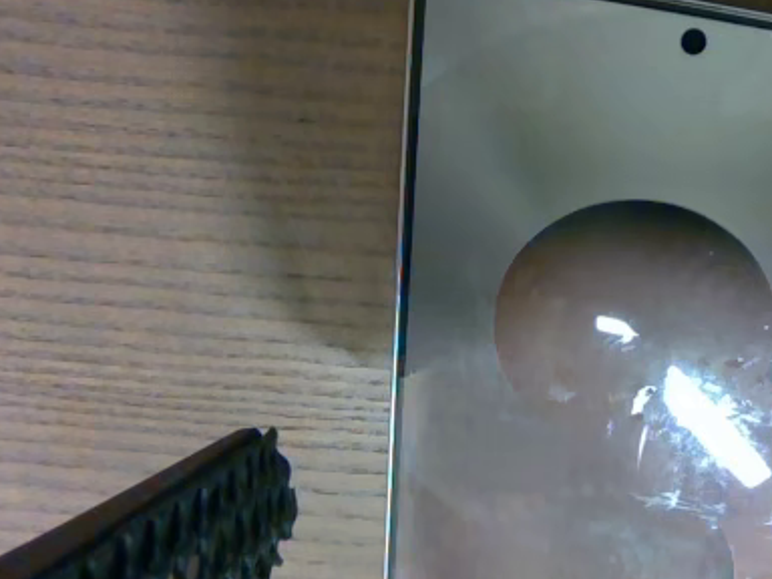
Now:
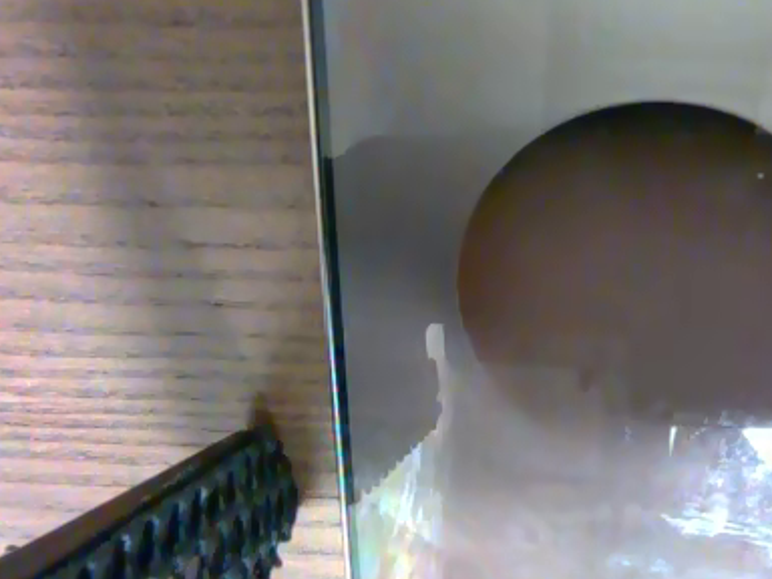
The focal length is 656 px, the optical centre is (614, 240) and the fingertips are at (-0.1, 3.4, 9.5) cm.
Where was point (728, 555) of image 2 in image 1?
[680, 526]
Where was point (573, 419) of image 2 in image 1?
[567, 418]
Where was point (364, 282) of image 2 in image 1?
[425, 317]
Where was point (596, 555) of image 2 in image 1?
[577, 525]
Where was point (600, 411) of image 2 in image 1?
[588, 412]
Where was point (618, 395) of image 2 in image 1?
[602, 400]
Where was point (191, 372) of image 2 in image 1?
[278, 371]
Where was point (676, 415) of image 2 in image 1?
[645, 417]
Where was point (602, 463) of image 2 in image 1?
[588, 452]
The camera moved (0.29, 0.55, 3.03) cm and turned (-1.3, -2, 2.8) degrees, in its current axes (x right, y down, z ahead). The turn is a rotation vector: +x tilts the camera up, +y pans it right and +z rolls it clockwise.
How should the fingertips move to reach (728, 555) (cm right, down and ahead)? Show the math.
In image 1: (680, 526)
Lens distortion: small
With the camera's turn undone = (680, 526) rotated by (1.3, 2, -2.8) degrees = (716, 506)
Disparity in y = 506 − 555 = -49 px
Pixels from centre = 506 − 240 = 266 px
Depth = (focal length × move down − pixels from centre × move ahead) / disparity = (656 × 0.55 − 266 × 3.03) / (-49) = (360.8 − 805.98) / (-49) = -445.18 / (-49) = 9.1 cm
Right of the camera = (x − centre x) × depth / focal length = (728 − 614) × 9.1 / 656 = 1.6 cm
Down from the camera = (y − centre y) × depth / focal length = (555 − 240) × 9.1 / 656 = 4.4 cm
From the fingertips = (right, down, depth) − fingertips = (1.6, 4.4, 9.1) − (-0.1, 3.4, 9.5) = (1.7, 1.0, -0.4) cm
Between the fingers? yes
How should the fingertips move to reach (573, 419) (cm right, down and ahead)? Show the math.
In image 1: (567, 418)
Lens distortion: small
With the camera's turn undone = (567, 418) rotated by (1.3, 2, -2.8) degrees = (598, 403)
Disparity in x = 598 − 573 = 25 px
Pixels from centre = 598 − 614 = -16 px
Depth = (focal length × move right − pixels from centre × move ahead) / disparity = (656 × 0.29 − (-16) × 3.03) / 25 = (190.24 − (-48.48)) / 25 = 238.72 / 25 = 9.5 cm
Right of the camera = (x − centre x) × depth / focal length = (573 − 614) × 9.5 / 656 = -0.6 cm
Down from the camera = (y − centre y) × depth / focal length = (419 − 240) × 9.5 / 656 = 2.6 cm
From the fingertips = (right, down, depth) − fingertips = (-0.6, 2.6, 9.5) − (-0.1, 3.4, 9.5) = (-0.5, -0.8, 0.0) cm
Between the fingers? yes
